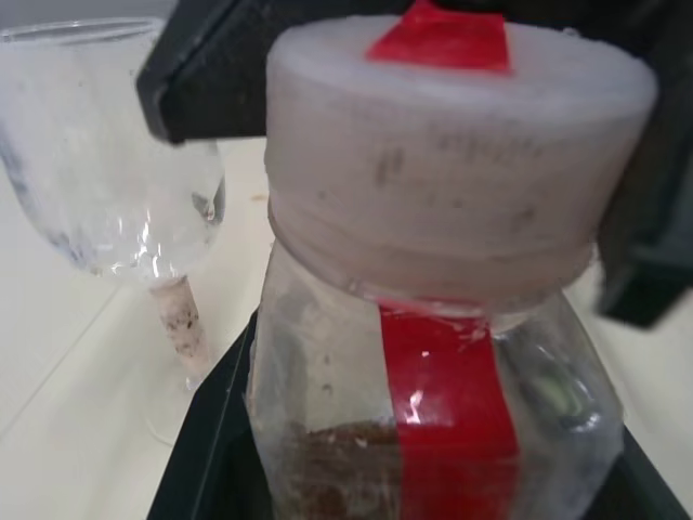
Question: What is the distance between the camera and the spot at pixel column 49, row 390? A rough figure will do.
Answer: Around 23 cm.

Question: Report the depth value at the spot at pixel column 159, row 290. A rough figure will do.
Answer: The spot at pixel column 159, row 290 sits about 18 cm away.

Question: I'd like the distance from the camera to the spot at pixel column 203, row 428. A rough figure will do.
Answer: The spot at pixel column 203, row 428 sits about 6 cm away.

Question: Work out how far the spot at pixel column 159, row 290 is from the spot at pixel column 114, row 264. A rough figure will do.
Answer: About 3 cm apart.

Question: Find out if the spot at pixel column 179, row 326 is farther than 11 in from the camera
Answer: No

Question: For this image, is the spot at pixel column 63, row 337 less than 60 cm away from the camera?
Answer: Yes

